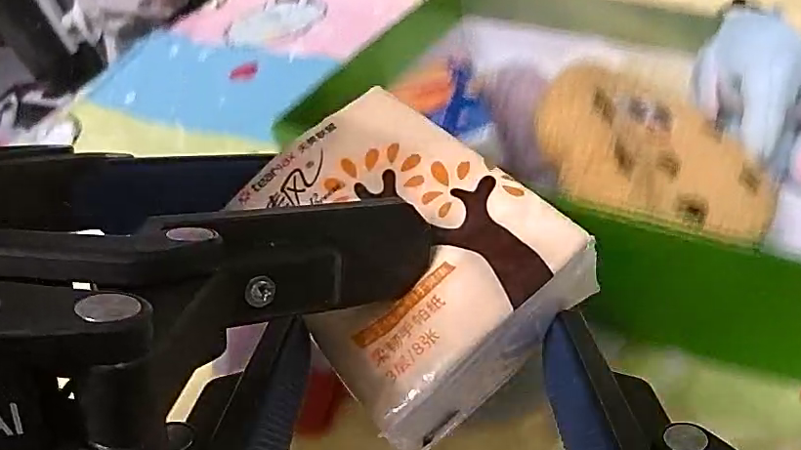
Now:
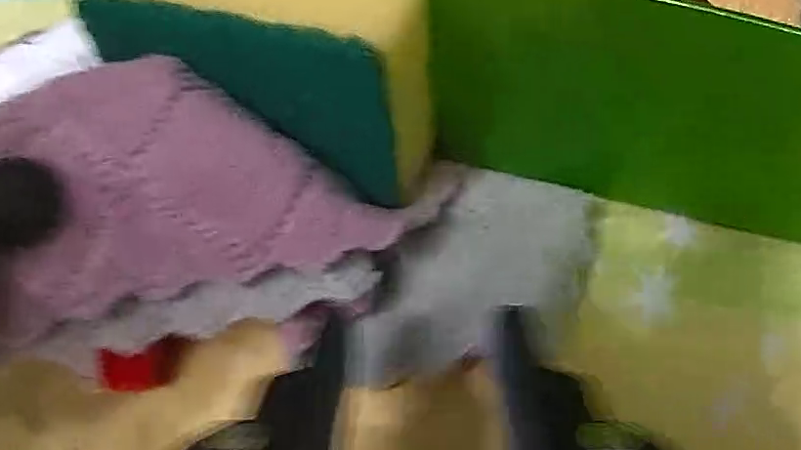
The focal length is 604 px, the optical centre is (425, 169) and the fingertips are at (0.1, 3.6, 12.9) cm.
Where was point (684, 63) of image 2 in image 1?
[674, 261]
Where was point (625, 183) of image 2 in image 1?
[645, 328]
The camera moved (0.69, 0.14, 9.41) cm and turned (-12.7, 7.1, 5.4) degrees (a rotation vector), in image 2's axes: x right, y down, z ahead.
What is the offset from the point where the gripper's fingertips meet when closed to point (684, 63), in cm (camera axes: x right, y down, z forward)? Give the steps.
In image 1: (674, 261)
Lens distortion: too large to triangulate
Estimated depth: about 12.4 cm
Right of the camera: about 5.8 cm
Down from the camera: about -2.3 cm
From the fingertips = (right, down, depth) - fingertips = (5.8, -2.3, 12.4) - (0.1, 3.6, 12.9) = (5.7, -5.9, -0.5) cm
Between the fingers? no
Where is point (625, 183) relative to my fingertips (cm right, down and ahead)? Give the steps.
In image 1: (645, 328)
Lens distortion: too large to triangulate
Estimated depth: about 16.4 cm
Right of the camera: about 5.7 cm
Down from the camera: about 0.4 cm
From the fingertips = (right, down, depth) - fingertips = (5.7, 0.4, 16.4) - (0.1, 3.6, 12.9) = (5.6, -3.2, 3.5) cm
Between the fingers? no
